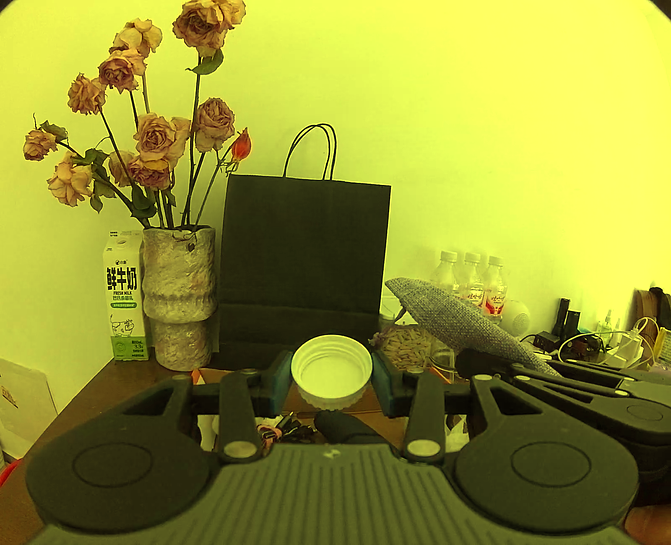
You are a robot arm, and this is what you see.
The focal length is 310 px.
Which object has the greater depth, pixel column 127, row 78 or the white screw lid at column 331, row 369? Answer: pixel column 127, row 78
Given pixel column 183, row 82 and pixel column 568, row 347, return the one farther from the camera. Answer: pixel column 568, row 347
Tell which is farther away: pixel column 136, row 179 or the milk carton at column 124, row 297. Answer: the milk carton at column 124, row 297
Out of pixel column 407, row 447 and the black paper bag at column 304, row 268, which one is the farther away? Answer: the black paper bag at column 304, row 268
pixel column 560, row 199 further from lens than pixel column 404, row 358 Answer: yes
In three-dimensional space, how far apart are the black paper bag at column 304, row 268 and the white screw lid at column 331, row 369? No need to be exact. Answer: 339 mm
